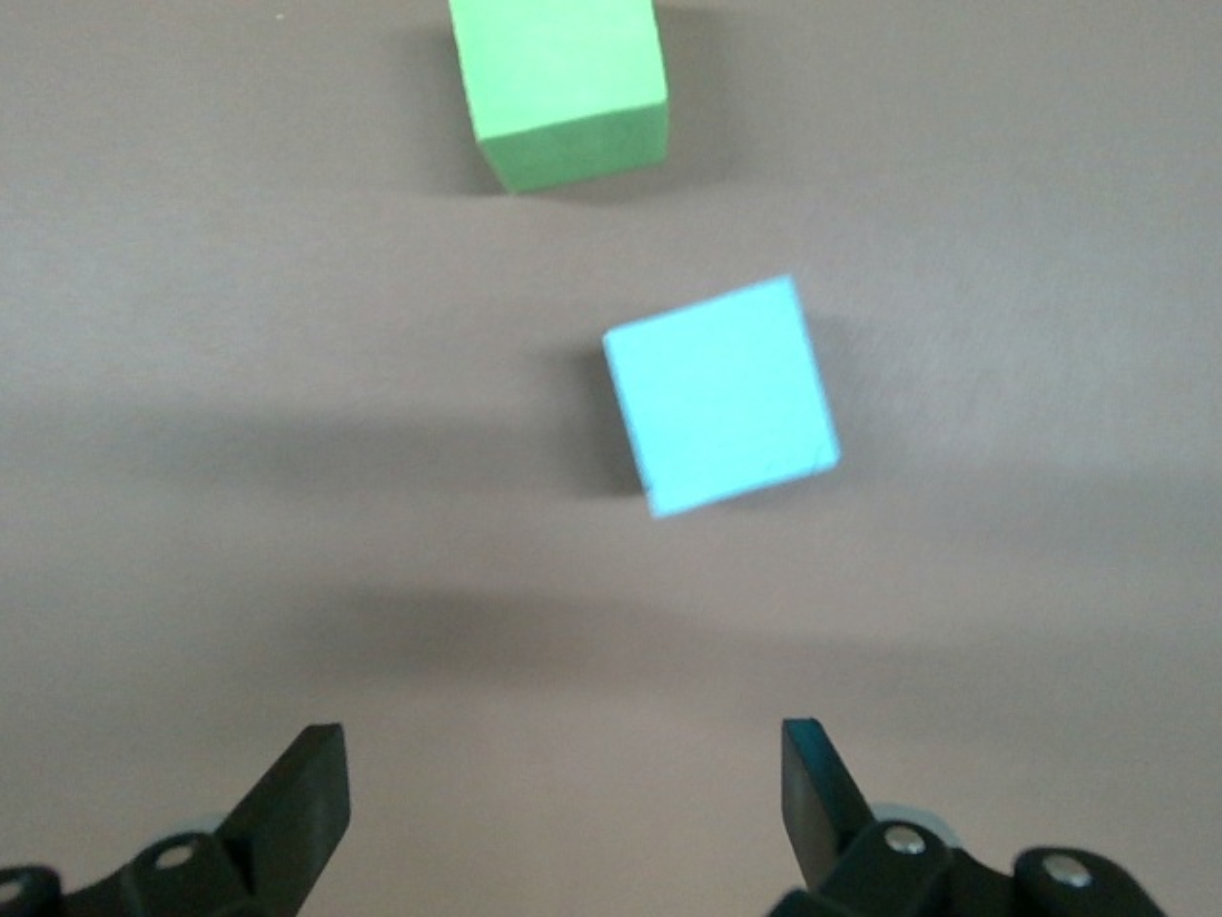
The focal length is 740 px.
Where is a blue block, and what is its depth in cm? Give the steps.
Location: (718, 390)
Edges: (627, 423), (816, 370)
Span in pixels = sqrt((816 - 627)**2 + (423 - 370)**2) = 196 px
Physical span ~ 5.9 cm
Depth = focal length * physical span / span in pixels = 740 * 5.9 / 196 = 22.3 cm
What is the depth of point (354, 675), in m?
0.294
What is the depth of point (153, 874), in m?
0.098
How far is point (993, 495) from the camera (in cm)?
28.4
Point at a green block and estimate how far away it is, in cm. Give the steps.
Location: (562, 75)
Edges: (468, 99), (664, 63)
Span in pixels = sqrt((664 - 468)**2 + (99 - 63)**2) = 199 px
Physical span ~ 5.7 cm
Depth = focal length * physical span / span in pixels = 740 * 5.7 / 199 = 21.2 cm
